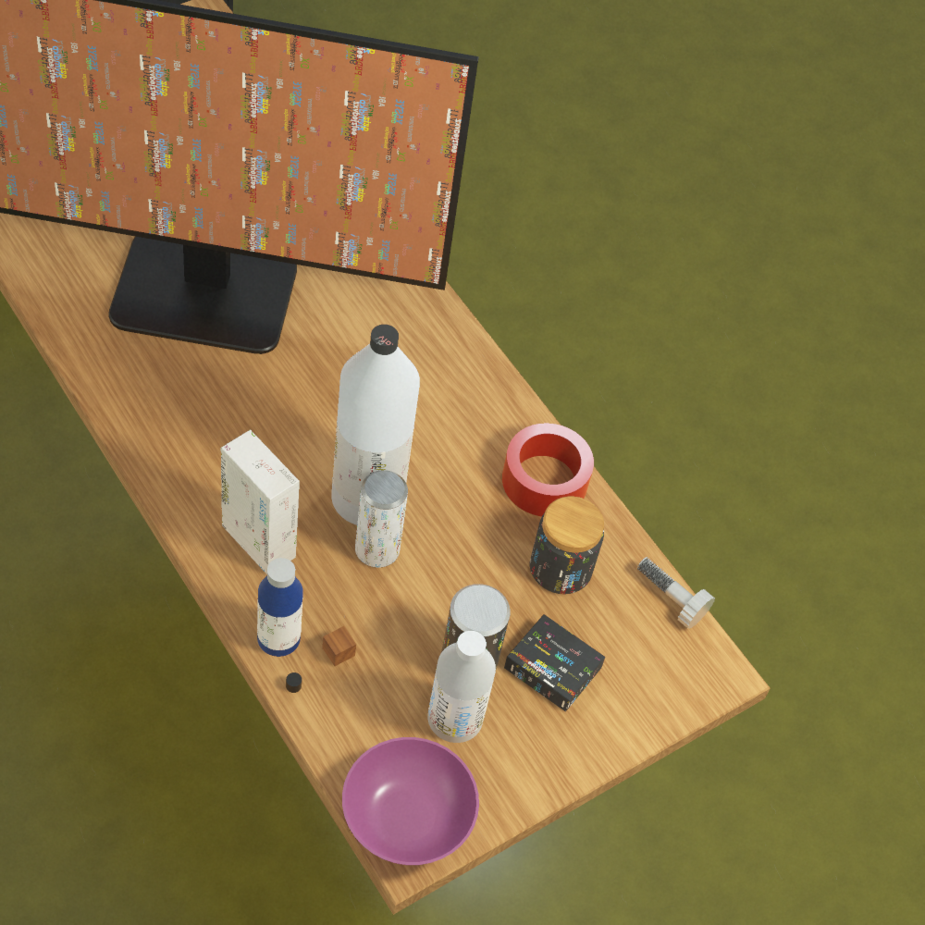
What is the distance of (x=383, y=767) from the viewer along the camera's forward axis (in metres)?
1.912

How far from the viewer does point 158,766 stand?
8.950 ft

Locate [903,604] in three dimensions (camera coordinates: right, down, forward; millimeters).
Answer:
(762, 245, 3041)

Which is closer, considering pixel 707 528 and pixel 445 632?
pixel 445 632

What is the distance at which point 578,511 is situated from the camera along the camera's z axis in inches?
79.69

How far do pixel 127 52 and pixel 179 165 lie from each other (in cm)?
17.3

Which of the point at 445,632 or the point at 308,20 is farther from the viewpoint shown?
the point at 308,20

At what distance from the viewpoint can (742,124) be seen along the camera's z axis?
368.5cm

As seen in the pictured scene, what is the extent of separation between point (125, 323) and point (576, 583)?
0.669m

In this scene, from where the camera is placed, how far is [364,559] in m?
2.067

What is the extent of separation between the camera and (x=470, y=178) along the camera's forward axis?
11.534 feet

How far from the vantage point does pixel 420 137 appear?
2005mm

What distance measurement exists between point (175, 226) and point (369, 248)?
9.62 inches

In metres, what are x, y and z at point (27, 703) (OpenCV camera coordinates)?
(-0.684, 0.379, 2.766)

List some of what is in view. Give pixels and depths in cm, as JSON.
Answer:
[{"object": "cube", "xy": [339, 646], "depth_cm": 198.2}, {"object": "cap", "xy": [293, 683], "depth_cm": 196.3}]

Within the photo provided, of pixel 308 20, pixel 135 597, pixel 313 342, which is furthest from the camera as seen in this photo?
pixel 308 20

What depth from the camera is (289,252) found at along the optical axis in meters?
2.196

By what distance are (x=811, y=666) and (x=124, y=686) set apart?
1134mm
